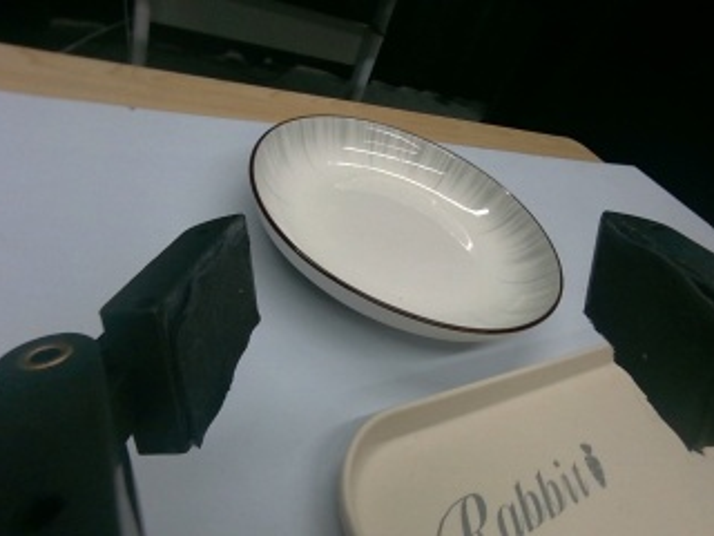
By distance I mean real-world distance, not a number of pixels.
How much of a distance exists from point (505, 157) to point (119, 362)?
0.455 metres

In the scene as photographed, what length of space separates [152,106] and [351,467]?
0.951 feet

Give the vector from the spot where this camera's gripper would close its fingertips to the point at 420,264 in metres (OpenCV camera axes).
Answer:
(0.026, 0.003, 0.179)

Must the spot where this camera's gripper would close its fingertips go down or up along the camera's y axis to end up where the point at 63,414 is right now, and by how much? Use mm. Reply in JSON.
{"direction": "down", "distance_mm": 22}

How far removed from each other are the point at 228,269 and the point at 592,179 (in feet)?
1.707

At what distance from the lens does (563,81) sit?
49.92 inches

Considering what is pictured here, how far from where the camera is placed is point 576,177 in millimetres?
500

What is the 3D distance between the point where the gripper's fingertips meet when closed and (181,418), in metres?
0.058

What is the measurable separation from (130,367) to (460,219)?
0.284 m

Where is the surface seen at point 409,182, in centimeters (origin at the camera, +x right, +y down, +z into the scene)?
(3.7, -6.0, 33.9)

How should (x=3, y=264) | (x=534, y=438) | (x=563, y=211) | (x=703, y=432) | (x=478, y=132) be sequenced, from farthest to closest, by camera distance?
(x=478, y=132) > (x=563, y=211) > (x=534, y=438) > (x=3, y=264) > (x=703, y=432)

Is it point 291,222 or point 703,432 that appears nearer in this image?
point 703,432

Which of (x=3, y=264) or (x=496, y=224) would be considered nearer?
(x=3, y=264)

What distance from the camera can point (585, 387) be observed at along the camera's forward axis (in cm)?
25.3

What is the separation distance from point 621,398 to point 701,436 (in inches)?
8.08

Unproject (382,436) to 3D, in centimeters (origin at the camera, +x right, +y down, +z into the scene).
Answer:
(1.0, 6.4, 18.3)

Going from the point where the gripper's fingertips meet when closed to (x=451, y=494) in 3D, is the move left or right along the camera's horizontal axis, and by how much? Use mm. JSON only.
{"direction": "right", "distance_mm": 24}

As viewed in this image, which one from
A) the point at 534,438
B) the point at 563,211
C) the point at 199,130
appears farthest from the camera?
the point at 563,211

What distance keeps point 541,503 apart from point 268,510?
110 millimetres

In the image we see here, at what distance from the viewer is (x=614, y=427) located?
0.238 metres

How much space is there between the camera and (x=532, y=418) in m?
0.223

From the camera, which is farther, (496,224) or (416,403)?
(496,224)

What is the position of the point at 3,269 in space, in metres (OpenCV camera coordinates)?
(-0.129, 0.000, 0.185)

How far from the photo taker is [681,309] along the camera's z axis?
78 millimetres

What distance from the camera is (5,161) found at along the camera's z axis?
0.227 metres

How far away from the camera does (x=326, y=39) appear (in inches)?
56.11

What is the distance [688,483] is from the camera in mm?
227
